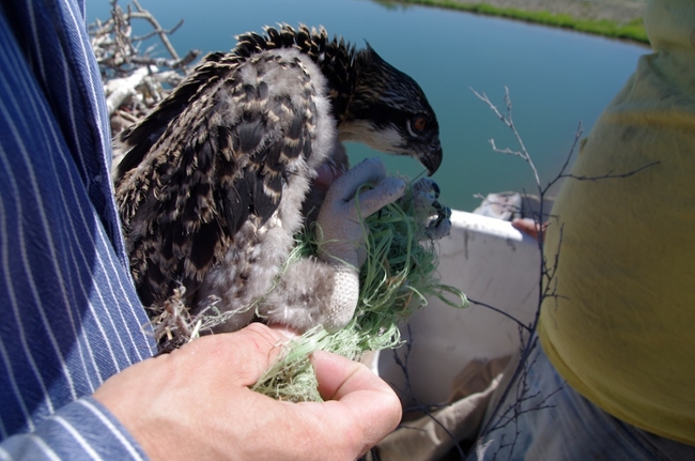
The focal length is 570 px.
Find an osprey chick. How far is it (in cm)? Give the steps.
Position in the image: (265, 175)
Edge pixels: (140, 297), (381, 60)
Apparent span = sqrt((381 - 140)^2 + (297 - 60)^2) = 338 px
Actual span: about 26.0 cm
Distance = focal length * actual span / apparent span = 570 * 26.0 / 338 = 43.8 cm
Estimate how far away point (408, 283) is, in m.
0.459
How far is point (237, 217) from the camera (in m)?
0.417
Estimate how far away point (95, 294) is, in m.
0.304
